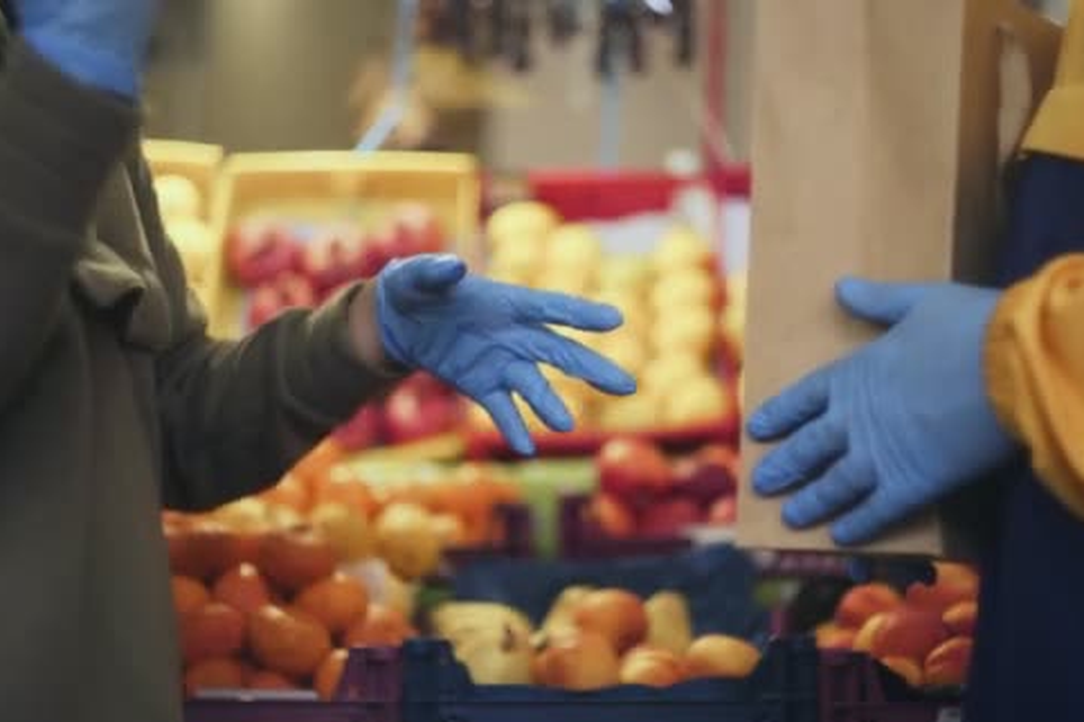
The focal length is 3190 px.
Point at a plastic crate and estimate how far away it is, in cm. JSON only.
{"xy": [610, 711], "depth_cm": 253.2}
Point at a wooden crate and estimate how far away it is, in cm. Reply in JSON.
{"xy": [340, 199], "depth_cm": 453.9}
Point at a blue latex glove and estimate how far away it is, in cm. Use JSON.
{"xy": [887, 414], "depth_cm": 206.6}
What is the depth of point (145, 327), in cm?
233.8
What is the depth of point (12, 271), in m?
2.10
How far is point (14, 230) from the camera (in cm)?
209.0
